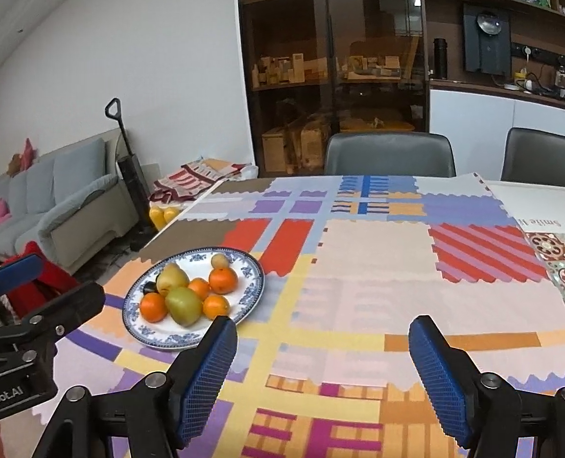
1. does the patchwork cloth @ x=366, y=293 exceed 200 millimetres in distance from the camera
yes
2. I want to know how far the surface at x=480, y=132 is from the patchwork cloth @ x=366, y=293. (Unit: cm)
108.3 centimetres
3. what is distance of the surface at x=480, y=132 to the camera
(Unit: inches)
40.3 inches
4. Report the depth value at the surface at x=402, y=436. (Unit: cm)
20.0 centimetres
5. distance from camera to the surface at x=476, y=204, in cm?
55.8 centimetres
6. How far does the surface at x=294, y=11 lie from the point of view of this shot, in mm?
1167 millimetres
